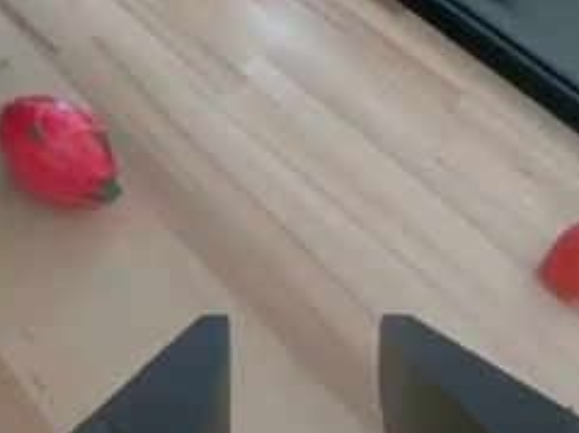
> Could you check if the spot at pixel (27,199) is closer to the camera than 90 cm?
yes
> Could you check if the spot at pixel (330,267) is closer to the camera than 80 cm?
yes
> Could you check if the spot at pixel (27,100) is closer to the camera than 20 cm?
no
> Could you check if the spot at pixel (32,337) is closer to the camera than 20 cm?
no
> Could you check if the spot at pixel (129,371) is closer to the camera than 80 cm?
yes
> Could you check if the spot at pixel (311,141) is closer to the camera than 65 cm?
yes
